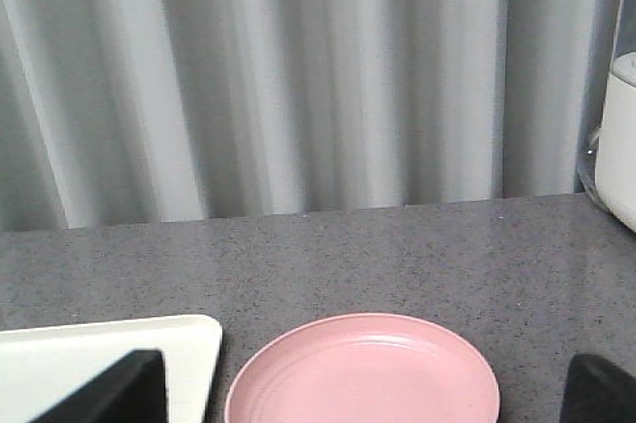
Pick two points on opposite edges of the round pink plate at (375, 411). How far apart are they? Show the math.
Physical size ≈ 19.0 cm
Edges: (225, 411), (497, 411)
Size in pixels = 497 - 225 = 272 px
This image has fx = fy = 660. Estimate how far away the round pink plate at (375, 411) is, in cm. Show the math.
Distance = focal length * physical size / size in pixels = 660 * 19.0 / 272 = 46.1 cm
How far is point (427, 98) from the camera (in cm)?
79.6
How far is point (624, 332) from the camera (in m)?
0.566
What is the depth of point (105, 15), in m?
0.736
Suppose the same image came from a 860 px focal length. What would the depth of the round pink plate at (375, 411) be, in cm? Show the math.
Distance = focal length * physical size / size in pixels = 860 * 19.0 / 272 = 60.1 cm
